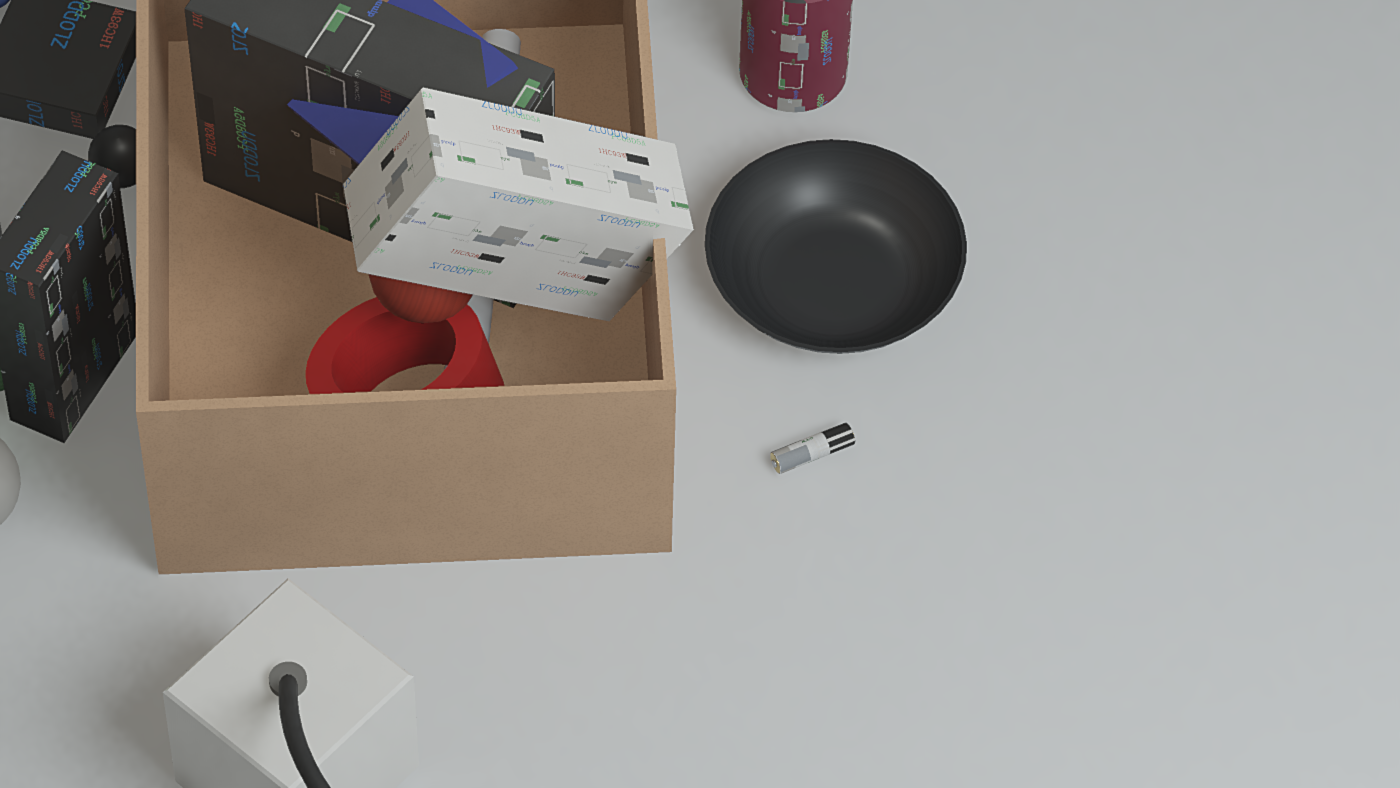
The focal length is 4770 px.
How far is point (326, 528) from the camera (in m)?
2.754
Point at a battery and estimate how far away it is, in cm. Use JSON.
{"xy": [812, 448], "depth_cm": 282.7}
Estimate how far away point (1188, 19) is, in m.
3.032
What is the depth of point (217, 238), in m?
2.917
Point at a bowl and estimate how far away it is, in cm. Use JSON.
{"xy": [835, 246], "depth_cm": 292.2}
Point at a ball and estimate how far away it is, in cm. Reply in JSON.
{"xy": [116, 152], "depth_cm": 291.0}
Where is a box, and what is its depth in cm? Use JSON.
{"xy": [64, 296], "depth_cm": 274.3}
